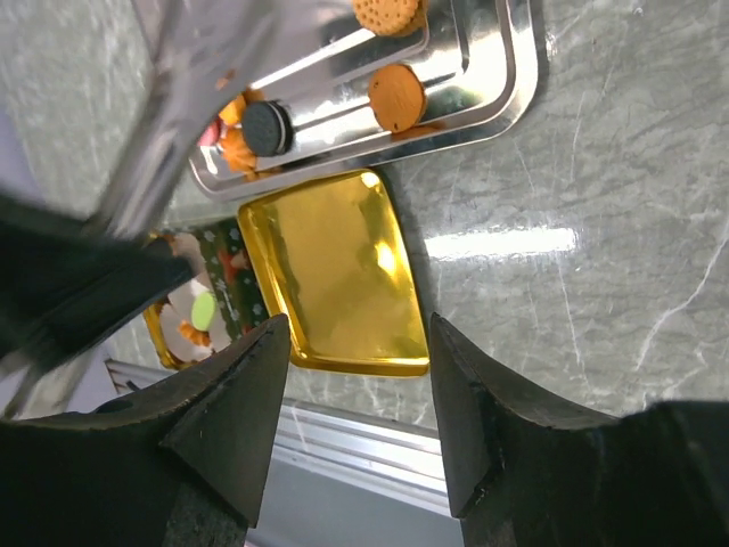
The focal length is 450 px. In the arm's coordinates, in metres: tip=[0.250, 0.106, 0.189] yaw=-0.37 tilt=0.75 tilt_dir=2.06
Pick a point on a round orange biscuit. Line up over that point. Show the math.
Round orange biscuit: at (395, 91)
Going straight down, the gripper lands at: (531, 206)
Error right in the image: about -0.096 m
Error up in the image: about 0.067 m
Image right, in the arm's axes = (cos(yaw), sin(yaw)) = (cos(-0.37), sin(-0.37)) = (0.932, -0.362)
Image up, in the arm's axes = (-sin(yaw), cos(yaw)) = (0.362, 0.932)
Move = error right * image right + error up * image up = -0.096 * (0.932, -0.362) + 0.067 * (0.362, 0.932) = (-0.065, 0.097) m
Target = tip + move = (0.250, 0.106) + (-0.065, 0.097) = (0.185, 0.203) m
Length of the move = sqrt((-0.065)^2 + 0.097^2) = 0.117 m
Lined up before moving (within 0.02 m)? 0.117 >= 0.02, so no
